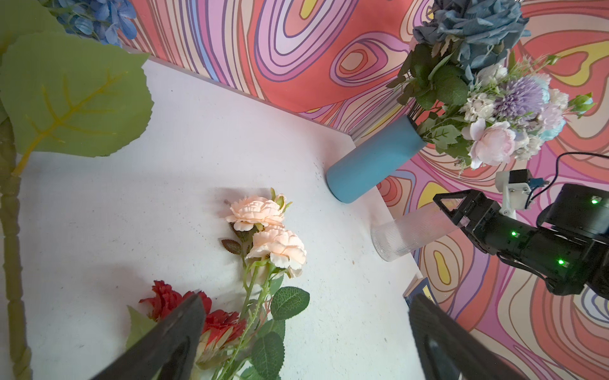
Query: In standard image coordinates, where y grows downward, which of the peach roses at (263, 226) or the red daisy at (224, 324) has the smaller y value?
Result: the peach roses
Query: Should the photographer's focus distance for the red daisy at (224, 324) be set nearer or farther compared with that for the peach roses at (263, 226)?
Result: nearer
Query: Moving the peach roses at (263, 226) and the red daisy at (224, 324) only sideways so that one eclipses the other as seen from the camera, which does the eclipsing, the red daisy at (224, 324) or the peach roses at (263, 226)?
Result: the red daisy
